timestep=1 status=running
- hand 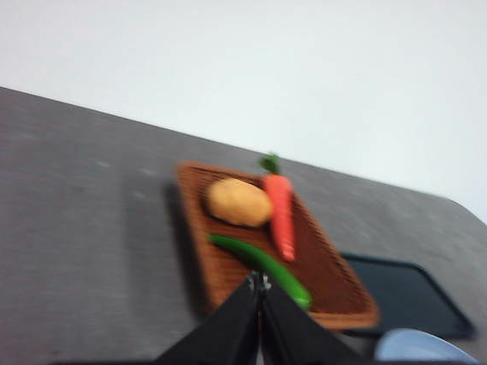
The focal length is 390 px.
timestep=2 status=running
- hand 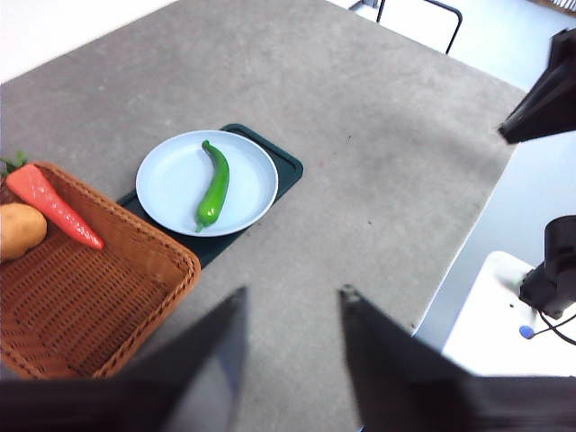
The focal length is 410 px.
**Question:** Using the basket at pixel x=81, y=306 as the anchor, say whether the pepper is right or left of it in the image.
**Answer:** right

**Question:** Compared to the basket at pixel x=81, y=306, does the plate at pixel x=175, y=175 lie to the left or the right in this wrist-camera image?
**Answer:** right

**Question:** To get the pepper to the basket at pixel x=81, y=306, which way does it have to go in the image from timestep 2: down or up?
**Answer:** down

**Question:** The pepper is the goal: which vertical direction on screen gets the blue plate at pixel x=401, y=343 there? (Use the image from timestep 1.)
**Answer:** up

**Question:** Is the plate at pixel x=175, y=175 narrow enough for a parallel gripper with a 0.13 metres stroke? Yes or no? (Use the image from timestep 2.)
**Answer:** no

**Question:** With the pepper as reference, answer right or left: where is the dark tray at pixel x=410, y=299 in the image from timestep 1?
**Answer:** right

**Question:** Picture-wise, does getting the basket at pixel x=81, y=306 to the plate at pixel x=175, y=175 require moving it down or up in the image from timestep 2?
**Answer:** up

